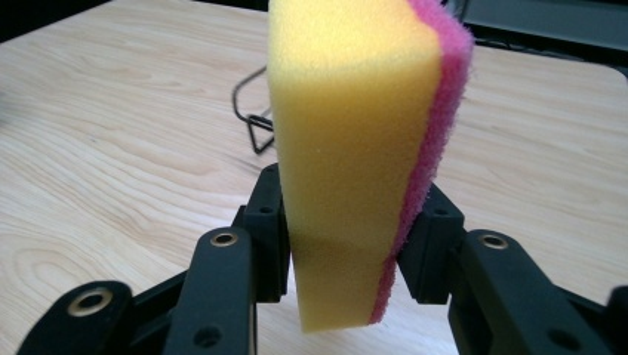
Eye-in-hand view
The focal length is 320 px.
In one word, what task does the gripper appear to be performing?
Grasping
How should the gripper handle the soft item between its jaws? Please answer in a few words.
Squeeze it gently but securely.
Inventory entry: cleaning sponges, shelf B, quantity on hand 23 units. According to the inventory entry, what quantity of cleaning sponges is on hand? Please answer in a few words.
23 units
Estimate depth: pixel [448, 250].
Approx. 0.078 meters.
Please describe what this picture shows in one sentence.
A black gripper holds a yellow sponge with a pink scouring layer above a light wood-grain table, with a dark, bent wire object behind it.
